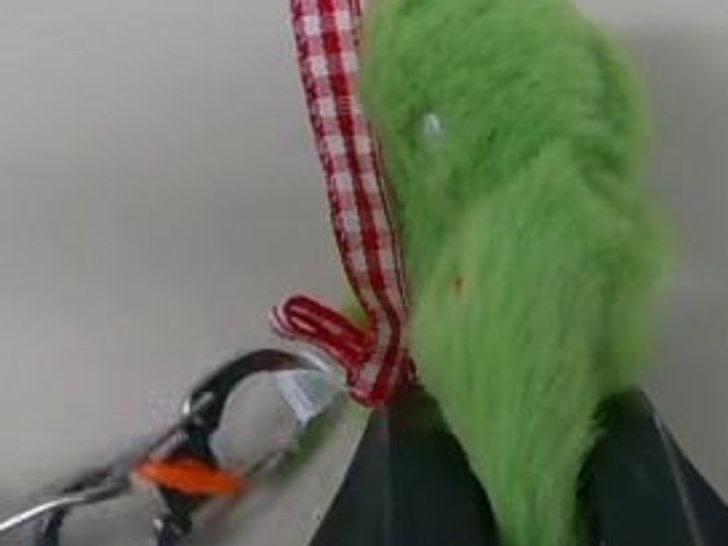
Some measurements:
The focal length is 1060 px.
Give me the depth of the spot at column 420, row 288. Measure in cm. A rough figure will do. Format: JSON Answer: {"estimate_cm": 9}
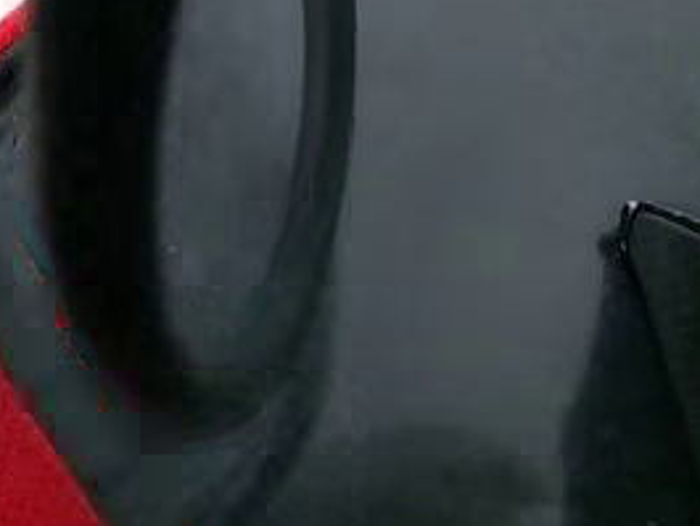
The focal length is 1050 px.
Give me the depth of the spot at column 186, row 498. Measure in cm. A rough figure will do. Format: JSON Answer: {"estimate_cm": 9}
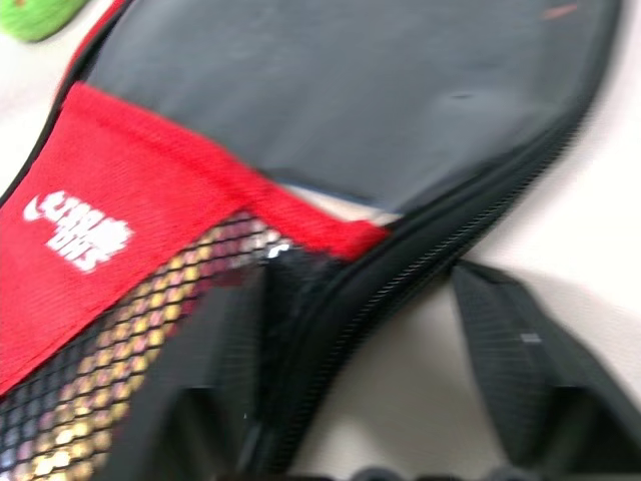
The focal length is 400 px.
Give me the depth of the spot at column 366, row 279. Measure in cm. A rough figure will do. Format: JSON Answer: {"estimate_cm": 9}
